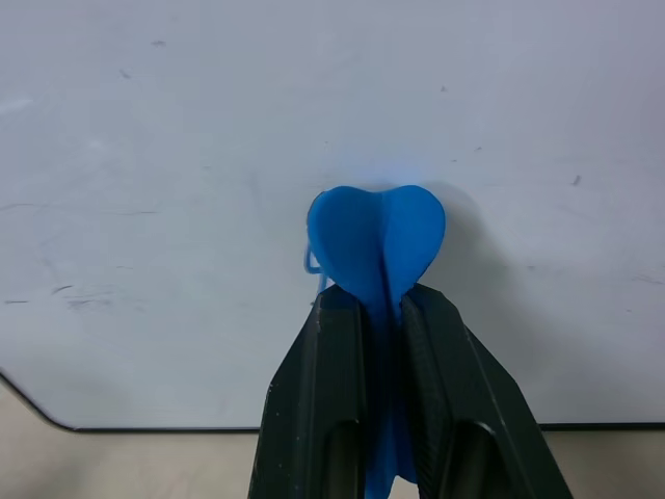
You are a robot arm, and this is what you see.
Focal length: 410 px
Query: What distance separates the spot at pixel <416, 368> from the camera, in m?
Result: It's 0.069 m away.
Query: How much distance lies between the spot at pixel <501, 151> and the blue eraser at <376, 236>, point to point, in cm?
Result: I'd say 3.6 cm.
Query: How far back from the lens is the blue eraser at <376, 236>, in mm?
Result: Looks like 88 mm.
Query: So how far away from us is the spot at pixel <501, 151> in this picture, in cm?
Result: 9.3 cm.
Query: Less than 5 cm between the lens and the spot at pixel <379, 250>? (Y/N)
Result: N
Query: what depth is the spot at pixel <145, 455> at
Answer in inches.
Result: Roughly 6.3 in.
